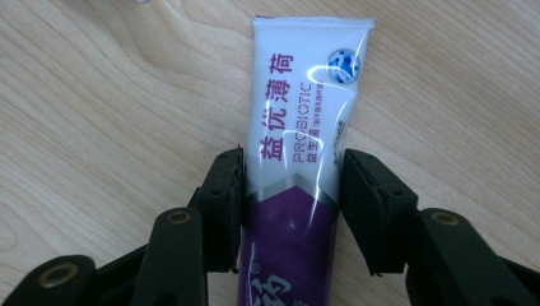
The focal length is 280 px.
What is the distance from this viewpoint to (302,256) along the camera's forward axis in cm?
9.1

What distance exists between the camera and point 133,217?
0.114 m

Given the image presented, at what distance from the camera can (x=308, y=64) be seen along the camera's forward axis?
0.325ft

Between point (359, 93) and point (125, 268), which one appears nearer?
point (125, 268)

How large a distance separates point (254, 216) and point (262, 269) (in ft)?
0.062

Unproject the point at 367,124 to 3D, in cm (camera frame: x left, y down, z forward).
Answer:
(-4.0, -1.2, 11.3)

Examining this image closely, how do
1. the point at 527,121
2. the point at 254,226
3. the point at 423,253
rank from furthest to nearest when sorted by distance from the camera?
1. the point at 527,121
2. the point at 254,226
3. the point at 423,253

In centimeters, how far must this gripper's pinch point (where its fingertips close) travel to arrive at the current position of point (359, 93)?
4.2

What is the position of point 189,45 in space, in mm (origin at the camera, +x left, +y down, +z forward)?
(34, -45, 116)

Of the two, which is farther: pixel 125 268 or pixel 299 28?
pixel 299 28

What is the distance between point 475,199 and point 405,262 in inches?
2.51

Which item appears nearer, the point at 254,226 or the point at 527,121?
the point at 254,226

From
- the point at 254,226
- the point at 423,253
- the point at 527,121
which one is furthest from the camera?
the point at 527,121

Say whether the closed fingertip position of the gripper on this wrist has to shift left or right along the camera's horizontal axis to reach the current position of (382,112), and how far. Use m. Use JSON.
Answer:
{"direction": "right", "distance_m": 0.037}

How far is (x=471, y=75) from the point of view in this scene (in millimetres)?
112

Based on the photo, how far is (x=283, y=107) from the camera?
0.098 meters

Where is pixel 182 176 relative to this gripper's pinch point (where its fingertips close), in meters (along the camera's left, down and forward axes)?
(0.044, 0.003, 0.001)

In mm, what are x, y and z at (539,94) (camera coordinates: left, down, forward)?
(-109, -23, 112)

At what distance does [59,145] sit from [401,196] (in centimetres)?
13.0

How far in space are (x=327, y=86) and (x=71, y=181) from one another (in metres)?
0.110

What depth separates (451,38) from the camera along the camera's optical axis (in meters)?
0.113

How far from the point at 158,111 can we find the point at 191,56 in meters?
0.027

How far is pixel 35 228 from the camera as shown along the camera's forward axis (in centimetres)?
11.4

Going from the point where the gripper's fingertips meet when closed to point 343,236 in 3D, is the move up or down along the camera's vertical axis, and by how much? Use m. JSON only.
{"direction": "down", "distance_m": 0.027}

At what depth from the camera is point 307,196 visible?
94mm

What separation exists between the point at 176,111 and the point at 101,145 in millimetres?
35

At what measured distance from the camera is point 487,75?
0.368 ft
